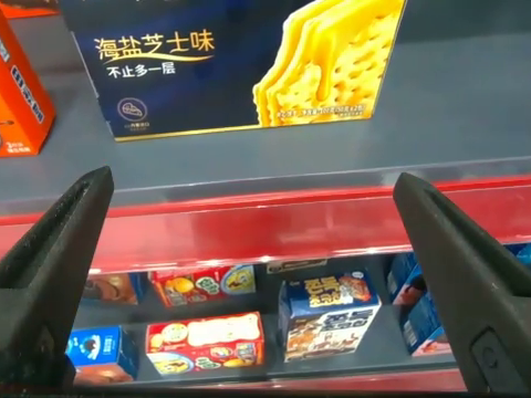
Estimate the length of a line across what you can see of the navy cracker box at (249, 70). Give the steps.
Physical size ≈ 20.0 cm
Edge pixels: (87, 70), (384, 70)
Apparent size = 384 − 87 = 297 px
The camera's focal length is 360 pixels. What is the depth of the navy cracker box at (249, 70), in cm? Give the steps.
Depth = focal length × physical size / apparent size = 360 × 20.0 / 297 = 24.2 cm
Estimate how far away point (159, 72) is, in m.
0.243
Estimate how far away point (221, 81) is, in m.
0.249
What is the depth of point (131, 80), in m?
0.246
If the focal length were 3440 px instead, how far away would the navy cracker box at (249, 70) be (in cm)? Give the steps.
Depth = focal length × physical size / apparent size = 3440 × 20.0 / 297 = 231.6 cm
